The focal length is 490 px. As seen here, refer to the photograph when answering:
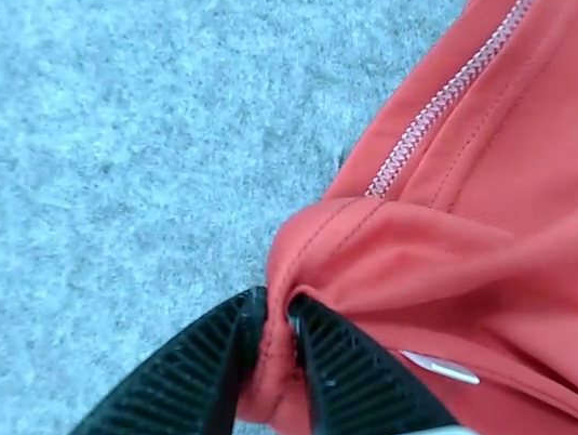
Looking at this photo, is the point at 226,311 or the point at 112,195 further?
the point at 112,195

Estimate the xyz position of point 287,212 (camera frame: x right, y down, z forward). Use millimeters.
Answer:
(0, -2, 157)

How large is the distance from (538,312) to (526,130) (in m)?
0.055

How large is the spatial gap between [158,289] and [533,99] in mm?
130

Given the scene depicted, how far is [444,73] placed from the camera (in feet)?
0.483

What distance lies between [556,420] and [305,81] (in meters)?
0.128

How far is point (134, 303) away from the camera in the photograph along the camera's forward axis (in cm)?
15.1

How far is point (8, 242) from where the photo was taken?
0.150 meters

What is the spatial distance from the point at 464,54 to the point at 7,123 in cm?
14.1

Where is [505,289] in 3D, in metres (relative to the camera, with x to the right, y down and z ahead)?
(0.062, 0.020, 0.140)

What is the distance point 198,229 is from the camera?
15.4 centimetres

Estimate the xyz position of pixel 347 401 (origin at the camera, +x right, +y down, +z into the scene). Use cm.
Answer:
(1.0, 3.3, 8.8)

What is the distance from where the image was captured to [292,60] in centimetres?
16.3

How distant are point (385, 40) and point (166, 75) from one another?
0.074 m

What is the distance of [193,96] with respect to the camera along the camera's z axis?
0.522 ft

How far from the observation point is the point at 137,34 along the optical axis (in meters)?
0.160

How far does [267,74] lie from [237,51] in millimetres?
12

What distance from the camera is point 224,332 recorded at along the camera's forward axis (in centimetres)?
11.1

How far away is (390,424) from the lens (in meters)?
0.082
